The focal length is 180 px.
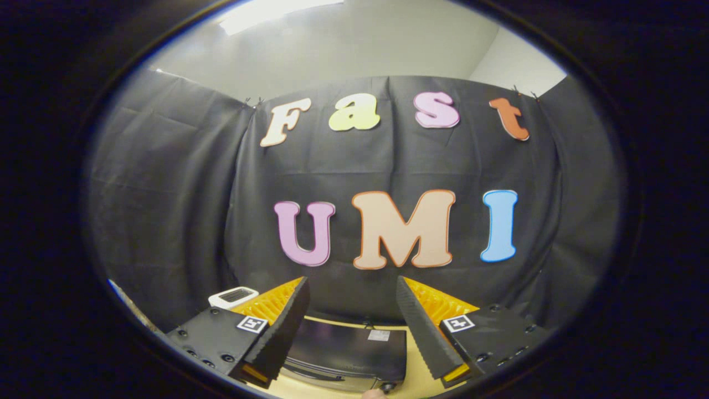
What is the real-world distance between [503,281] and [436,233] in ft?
1.303

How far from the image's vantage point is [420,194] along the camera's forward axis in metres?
0.614

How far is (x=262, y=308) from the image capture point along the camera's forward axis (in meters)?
0.082

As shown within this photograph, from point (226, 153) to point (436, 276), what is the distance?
46.87 inches

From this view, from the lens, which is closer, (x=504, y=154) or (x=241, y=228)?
(x=504, y=154)

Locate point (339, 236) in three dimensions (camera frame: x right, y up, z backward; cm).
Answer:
(-7.2, -13.1, -67.7)

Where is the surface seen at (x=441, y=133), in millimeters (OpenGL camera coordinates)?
(329, 334, -614)

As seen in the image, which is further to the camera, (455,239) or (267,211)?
(267,211)

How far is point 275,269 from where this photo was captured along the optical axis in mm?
748

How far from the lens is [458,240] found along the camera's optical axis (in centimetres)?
56.5

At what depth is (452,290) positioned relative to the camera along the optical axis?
54.5 centimetres

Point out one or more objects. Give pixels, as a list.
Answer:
- toaster oven (346, 352)
- knob (388, 385)
- light wooden table (416, 366)
- pale ceiling (354, 44)
- long bar handle (314, 376)
- bright light strip (271, 11)

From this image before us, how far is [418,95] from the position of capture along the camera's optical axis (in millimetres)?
648

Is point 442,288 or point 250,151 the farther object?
point 250,151

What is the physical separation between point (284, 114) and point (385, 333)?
44.77 inches

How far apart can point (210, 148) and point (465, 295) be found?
1.403 meters

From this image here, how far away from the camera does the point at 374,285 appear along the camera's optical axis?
632 mm

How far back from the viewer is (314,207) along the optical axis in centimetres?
70.6
